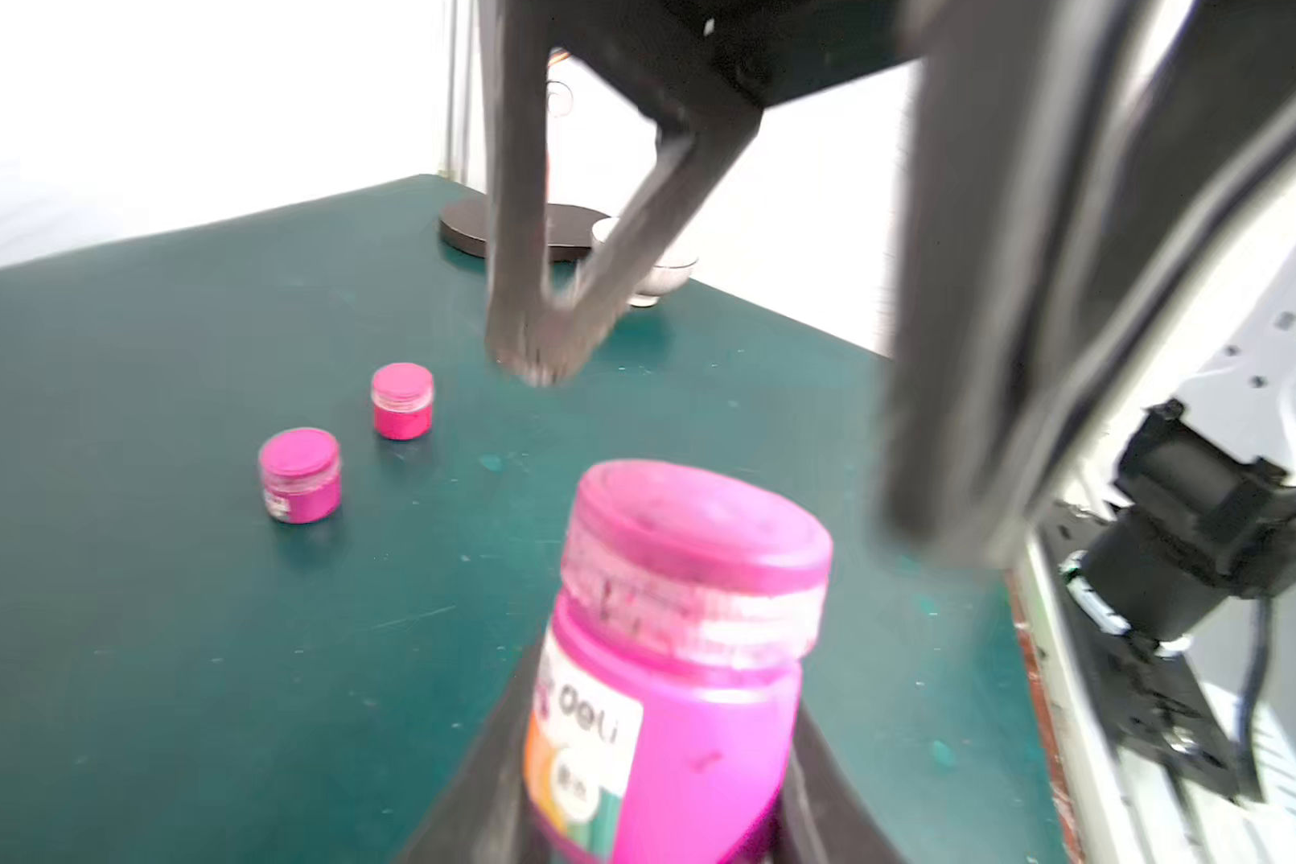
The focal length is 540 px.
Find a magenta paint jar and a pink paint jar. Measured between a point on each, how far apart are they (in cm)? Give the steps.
Magenta paint jar: pixel (403, 383), depth ≈ 33.0 cm
Pink paint jar: pixel (688, 610), depth ≈ 5.9 cm
Gap in the image plane ≈ 15.7 cm
Depth gap = 33.0 − 5.9 = 27.1 cm
Straight-line distance = √(gap in the image plane² + depth gap²) = √(15.7² + 27.1²) = 31.3 cm
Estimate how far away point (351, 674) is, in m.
0.226
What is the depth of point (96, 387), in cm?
31.2
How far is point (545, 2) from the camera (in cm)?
8.8
